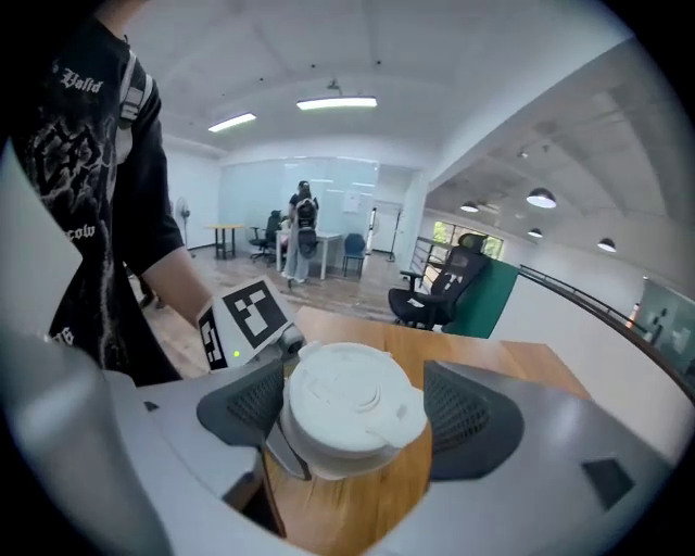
[request] Could you estimate how far the white lid at (345, 396) is from the camera? Answer in a sentence.
[reply] The distance from the camera to the white lid at (345, 396) is 0.08 metres.
[request] Which one is more distant from the lens: point (249, 239) or point (497, 308)? Answer in a sentence.
[reply] Ranking point (249, 239) and point (497, 308) by depth, the farther comes out as point (249, 239).
[request] How far is point (479, 302) from where the picture was taken? Answer in a sentence.
[reply] From the viewpoint of this photo, point (479, 302) is 1.05 metres away.
[request] If you stretched a string from the white lid at (345, 396) straight to point (348, 168), how long would it be? Answer in a sentence.
[reply] The distance from the white lid at (345, 396) to point (348, 168) is 4.00 metres.
[request] Is point (387, 280) nearer than 1 metre to the camera or not?
[reply] No.
[request] is point (312, 158) closer than 5.3 metres to the camera
[reply] Yes.
